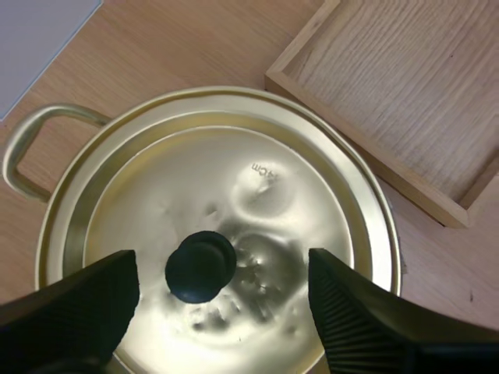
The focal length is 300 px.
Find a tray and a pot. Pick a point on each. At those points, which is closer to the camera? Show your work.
Tray: at (398, 74), depth ≈ 20.7 cm
Pot: at (242, 164), depth ≈ 14.7 cm
Compare the depths: 14.7 < 20.7
Closer to the camera: pot
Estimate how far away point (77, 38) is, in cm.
23.5
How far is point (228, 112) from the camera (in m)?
0.147
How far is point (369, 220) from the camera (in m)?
0.137
